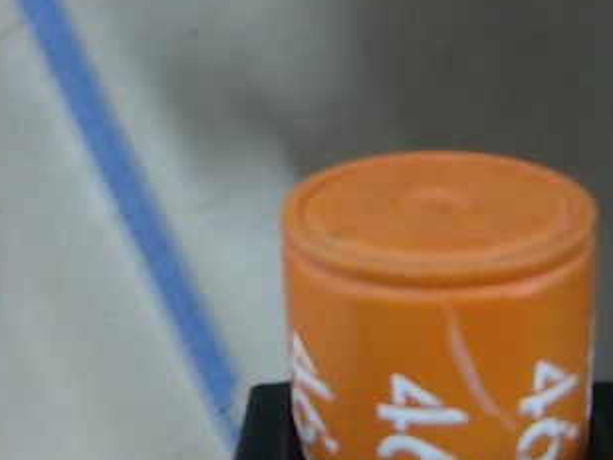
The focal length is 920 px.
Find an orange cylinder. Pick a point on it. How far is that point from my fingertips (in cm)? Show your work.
Where the fingertips would meet: at (434, 436), depth ≈ 16.0 cm
Orange cylinder: at (443, 266), depth ≈ 11.8 cm
Forward = object depth − fingertip depth = 11.8 − 16.0 = -4.2 cm
Right of the fingertips ≈ -0.2 cm
Down from the fingertips ≈ -3.7 cm
Straight-line distance = √(forward² + right² + down²) = √((-4.2)² + (-0.2)² + (-3.7)²) = 5.6 cm
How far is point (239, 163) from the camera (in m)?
0.239
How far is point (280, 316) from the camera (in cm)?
24.7
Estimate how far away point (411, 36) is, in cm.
23.6
